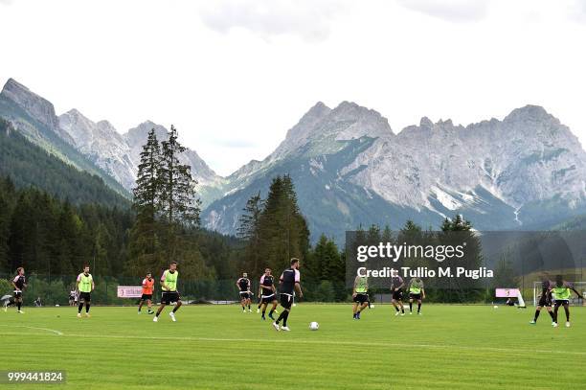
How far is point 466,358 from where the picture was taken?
1795cm

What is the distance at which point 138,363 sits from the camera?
640 inches

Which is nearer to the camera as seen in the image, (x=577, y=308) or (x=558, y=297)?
(x=558, y=297)

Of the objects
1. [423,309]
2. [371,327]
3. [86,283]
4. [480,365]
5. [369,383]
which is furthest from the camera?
[423,309]

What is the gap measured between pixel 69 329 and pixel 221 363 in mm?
13754

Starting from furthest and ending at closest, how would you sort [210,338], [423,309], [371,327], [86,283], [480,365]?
[423,309] > [86,283] > [371,327] > [210,338] > [480,365]

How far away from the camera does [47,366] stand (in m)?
15.6

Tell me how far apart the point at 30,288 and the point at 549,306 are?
2036 inches

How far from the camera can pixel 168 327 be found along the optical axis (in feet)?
101

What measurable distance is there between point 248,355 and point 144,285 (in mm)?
33148

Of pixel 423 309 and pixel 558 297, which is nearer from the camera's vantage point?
pixel 558 297

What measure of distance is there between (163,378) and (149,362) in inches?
94.7

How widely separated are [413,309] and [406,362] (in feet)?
149

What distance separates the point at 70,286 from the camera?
254 ft

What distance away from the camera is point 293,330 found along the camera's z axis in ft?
95.3

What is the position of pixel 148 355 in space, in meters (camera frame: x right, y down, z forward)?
(-3.12, 3.49, 17.84)

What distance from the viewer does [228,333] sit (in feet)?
86.3

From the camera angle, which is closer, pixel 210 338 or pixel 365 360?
pixel 365 360

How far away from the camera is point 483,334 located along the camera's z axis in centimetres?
2739

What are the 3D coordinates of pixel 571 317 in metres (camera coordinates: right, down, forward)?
(14.98, 6.60, 44.31)

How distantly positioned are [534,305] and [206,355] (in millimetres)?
65800

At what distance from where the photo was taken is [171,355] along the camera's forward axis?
17.8 m

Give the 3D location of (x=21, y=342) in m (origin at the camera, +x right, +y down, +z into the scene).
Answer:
(-7.07, 3.84, 21.42)
